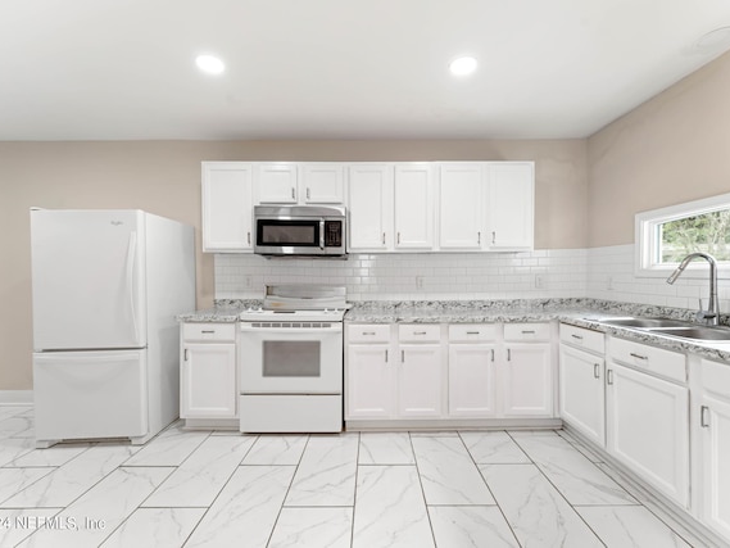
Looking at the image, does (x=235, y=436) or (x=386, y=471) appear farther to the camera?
(x=235, y=436)

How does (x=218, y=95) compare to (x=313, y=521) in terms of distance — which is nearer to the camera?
(x=313, y=521)

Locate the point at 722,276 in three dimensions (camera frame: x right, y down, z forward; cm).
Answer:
(217, 1, 209)

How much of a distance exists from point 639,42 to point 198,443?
12.8 ft

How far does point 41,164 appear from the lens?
3.55 meters

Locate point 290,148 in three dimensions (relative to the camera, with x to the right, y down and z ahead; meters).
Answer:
(-0.72, -1.22, 3.47)

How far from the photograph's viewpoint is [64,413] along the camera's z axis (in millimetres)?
2649

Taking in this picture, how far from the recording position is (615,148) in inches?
119

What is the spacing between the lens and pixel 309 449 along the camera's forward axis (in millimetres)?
2575

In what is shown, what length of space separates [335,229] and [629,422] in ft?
7.79

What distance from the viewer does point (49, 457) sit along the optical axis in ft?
8.34

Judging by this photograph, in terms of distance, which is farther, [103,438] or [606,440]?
[103,438]

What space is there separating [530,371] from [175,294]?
304 centimetres

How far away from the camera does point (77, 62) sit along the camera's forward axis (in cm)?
225

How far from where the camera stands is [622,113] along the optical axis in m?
2.88

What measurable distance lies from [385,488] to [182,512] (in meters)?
1.10

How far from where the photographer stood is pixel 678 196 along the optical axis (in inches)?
94.8

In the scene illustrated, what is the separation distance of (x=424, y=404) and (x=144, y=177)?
3354mm

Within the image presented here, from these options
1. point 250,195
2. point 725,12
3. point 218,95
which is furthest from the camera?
point 250,195

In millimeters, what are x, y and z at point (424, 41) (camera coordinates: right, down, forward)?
(336, -1312, 1995)

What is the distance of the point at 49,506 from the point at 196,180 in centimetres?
266

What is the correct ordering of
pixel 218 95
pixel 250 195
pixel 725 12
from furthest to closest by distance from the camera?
pixel 250 195 → pixel 218 95 → pixel 725 12

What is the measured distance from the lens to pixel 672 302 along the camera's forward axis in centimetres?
243
